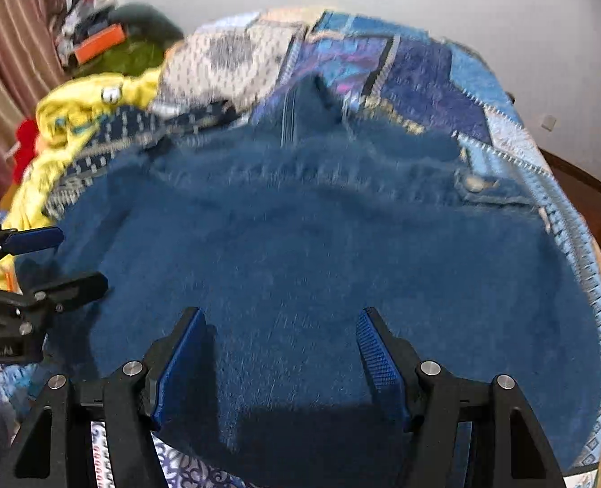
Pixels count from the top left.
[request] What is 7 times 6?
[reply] 7 times 6 is 42.
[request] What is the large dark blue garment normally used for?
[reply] It is normally worn as clothing.
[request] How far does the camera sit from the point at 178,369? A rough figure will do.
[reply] That's 8 cm.
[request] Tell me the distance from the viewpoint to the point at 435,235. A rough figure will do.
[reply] It's about 17 cm away.
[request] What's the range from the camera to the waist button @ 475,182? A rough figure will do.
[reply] Around 19 cm.
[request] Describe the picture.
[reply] Black gripper fingers with blue pads are in front of a dark blue garment lying on a patchwork-patterned cover, with a yellow cloth and other fabrics behind it.
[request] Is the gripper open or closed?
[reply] The gripper at the bottom of the photo is open.
